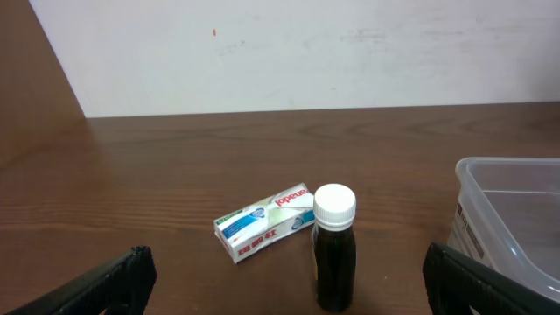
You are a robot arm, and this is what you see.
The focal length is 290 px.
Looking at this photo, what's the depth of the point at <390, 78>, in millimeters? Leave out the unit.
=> 566
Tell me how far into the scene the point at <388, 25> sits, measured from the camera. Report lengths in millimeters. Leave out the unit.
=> 515
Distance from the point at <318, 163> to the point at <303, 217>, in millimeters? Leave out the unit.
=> 145
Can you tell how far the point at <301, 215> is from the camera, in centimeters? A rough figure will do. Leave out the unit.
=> 31
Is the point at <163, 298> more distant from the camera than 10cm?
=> yep
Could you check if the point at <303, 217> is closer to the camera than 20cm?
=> nope
